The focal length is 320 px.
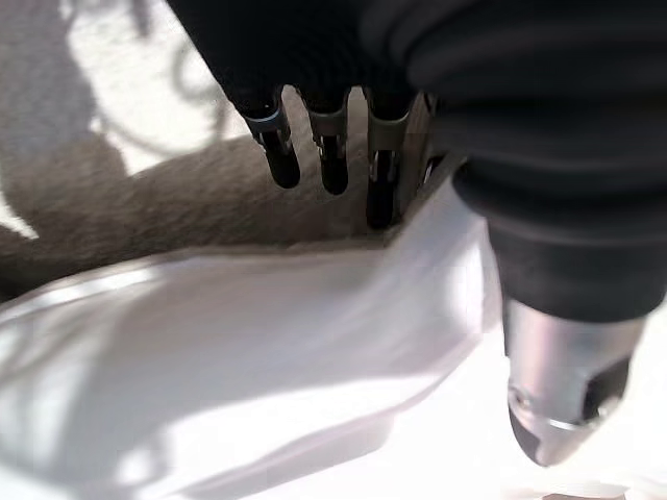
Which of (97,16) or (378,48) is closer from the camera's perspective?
(378,48)

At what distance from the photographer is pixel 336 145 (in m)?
0.160

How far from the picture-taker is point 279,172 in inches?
6.40

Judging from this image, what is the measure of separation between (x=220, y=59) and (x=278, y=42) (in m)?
0.018

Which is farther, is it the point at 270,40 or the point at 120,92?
the point at 120,92

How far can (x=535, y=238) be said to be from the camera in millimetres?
59

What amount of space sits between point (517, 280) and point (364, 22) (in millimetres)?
57

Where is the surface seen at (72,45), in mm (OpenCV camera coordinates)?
(-167, -139, 201)

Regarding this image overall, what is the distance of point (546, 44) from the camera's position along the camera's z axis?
1.70 inches

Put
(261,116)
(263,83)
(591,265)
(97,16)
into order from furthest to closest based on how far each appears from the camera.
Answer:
(97,16), (261,116), (263,83), (591,265)

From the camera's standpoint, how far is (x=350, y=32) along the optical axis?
0.202 feet

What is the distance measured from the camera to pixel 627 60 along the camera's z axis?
4.1 centimetres

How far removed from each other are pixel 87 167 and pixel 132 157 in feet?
0.105

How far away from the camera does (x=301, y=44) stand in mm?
67

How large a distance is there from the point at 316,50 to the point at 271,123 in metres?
0.066

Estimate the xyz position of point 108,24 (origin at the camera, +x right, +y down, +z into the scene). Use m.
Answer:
(-0.143, -0.151, 0.200)

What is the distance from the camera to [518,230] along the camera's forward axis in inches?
2.41

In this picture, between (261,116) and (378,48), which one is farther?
(261,116)

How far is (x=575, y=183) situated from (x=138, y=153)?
0.265 m

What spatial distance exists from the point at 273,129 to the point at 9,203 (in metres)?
0.230

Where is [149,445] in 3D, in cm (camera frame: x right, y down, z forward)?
(-8.2, 7.6, 14.0)

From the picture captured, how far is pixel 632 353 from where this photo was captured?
0.069 meters

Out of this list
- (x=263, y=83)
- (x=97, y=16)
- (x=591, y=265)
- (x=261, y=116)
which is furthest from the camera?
(x=97, y=16)
